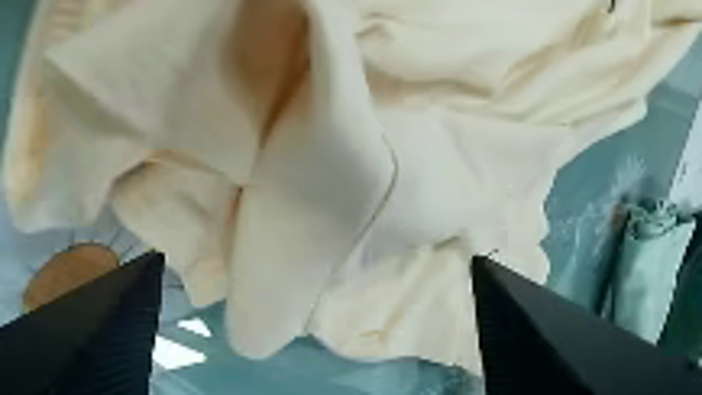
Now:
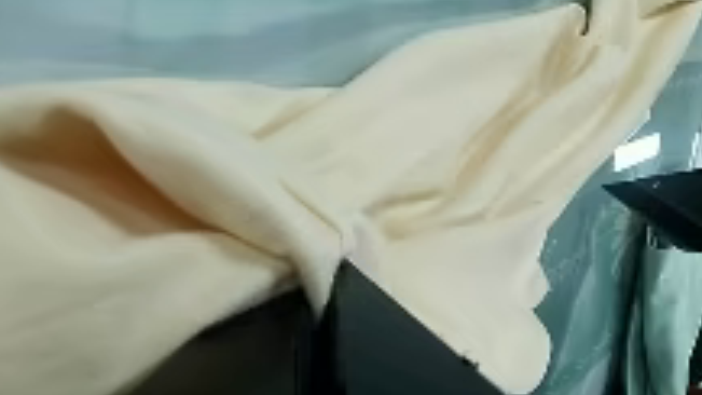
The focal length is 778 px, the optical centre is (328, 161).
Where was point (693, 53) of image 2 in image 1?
[683, 83]
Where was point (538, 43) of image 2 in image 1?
[578, 8]
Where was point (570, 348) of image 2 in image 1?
hidden
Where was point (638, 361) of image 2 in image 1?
hidden
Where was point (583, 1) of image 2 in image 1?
out of view
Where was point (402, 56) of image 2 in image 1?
out of view
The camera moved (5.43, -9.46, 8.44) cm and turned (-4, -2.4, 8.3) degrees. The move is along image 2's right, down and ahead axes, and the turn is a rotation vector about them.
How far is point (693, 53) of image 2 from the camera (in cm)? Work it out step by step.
Same point in image 1: (683, 83)
Lens distortion: small
Corrected for the turn = (683, 83) rotated by (4, 2.4, -8.3) degrees = (708, -29)
Parallax in y = -29 - 53 = -82 px
Pixels from centre = -29 - 161 = -190 px
Depth = (focal length × move down - pixels from centre × move ahead) / parallax = (778 × (-9.46) - (-190) × 8.44) / (-82) = (-7359.88 - (-1603.6)) / (-82) = -5756.28 / (-82) = 70.2 cm
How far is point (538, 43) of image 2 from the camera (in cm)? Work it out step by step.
Same point in image 1: (578, 8)
Lens distortion: small
Corrected for the turn = (578, 8) rotated by (4, 2.4, -8.3) degrees = (590, -90)
Parallax in y = -90 - 43 = -133 px
Pixels from centre = -90 - 161 = -251 px
Depth = (focal length × move down - pixels from centre × move ahead) / parallax = (778 × (-9.46) - (-251) × 8.44) / (-133) = (-7359.88 - (-2118.44)) / (-133) = -5241.44 / (-133) = 39.4 cm
